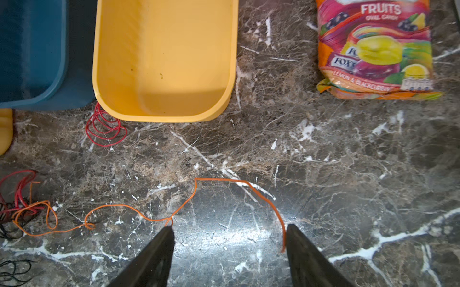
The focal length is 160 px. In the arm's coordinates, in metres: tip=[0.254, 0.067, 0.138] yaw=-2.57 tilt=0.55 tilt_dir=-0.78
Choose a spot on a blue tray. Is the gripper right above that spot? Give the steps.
Blue tray: at (47, 29)
Going straight down, the gripper lands at: (240, 187)
Offset right in the image ~ -0.318 m
Offset up in the image ~ 0.239 m
Image right, in the arm's axes = (cos(yaw), sin(yaw)) = (cos(-2.57), sin(-2.57)) = (-0.841, -0.541)
Image up, in the arm's axes = (-sin(yaw), cos(yaw)) = (0.541, -0.841)
Move = offset right * image right + offset up * image up = -0.318 * (-0.841, -0.541) + 0.239 * (0.541, -0.841) = (0.397, -0.029) m
Goal = tip + move = (0.254, 0.067) + (0.397, -0.029) = (0.651, 0.038) m
Length of the move = sqrt(0.397**2 + (-0.029)**2) = 0.398 m
Lined up (within 0.02 m)? 0.398 >= 0.02, so no
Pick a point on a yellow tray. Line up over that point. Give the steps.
Yellow tray: at (165, 62)
Going straight down, the gripper lands at: (240, 187)
Offset right in the image ~ -0.111 m
Offset up in the image ~ 0.173 m
Image right, in the arm's axes = (cos(yaw), sin(yaw)) = (cos(-2.57), sin(-2.57)) = (-0.841, -0.541)
Image up, in the arm's axes = (-sin(yaw), cos(yaw)) = (0.541, -0.841)
Move = offset right * image right + offset up * image up = -0.111 * (-0.841, -0.541) + 0.173 * (0.541, -0.841) = (0.187, -0.085) m
Goal = tip + move = (0.254, 0.067) + (0.187, -0.085) = (0.441, -0.018) m
Length of the move = sqrt(0.187**2 + (-0.085)**2) = 0.205 m
Lined up to begin with (within 0.02 m)? 0.205 >= 0.02, so no
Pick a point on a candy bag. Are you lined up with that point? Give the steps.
Candy bag: at (376, 61)
Going straight down, the gripper lands at: (240, 187)
Offset right in the image ~ 0.157 m
Offset up in the image ~ 0.142 m
Image right, in the arm's axes = (cos(yaw), sin(yaw)) = (cos(-2.57), sin(-2.57)) = (-0.841, -0.541)
Image up, in the arm's axes = (-sin(yaw), cos(yaw)) = (0.541, -0.841)
Move = offset right * image right + offset up * image up = 0.157 * (-0.841, -0.541) + 0.142 * (0.541, -0.841) = (-0.055, -0.204) m
Goal = tip + move = (0.254, 0.067) + (-0.055, -0.204) = (0.199, -0.137) m
Length of the move = sqrt((-0.055)**2 + (-0.204)**2) = 0.211 m
Lined up (within 0.02 m)? 0.211 >= 0.02, so no
